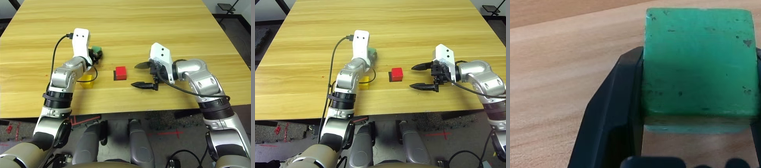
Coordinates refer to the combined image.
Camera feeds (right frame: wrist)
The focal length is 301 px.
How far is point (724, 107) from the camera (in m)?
0.10
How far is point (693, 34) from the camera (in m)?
0.10
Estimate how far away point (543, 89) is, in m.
0.15
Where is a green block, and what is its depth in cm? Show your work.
Pixel: (700, 64)
Endpoints: (642, 70), (757, 70)
Span in the image = 757 - 642 = 115 px
Actual span: about 3.8 cm
Distance = focal length * actual span / span in the image = 301 * 3.8 / 115 = 9.9 cm
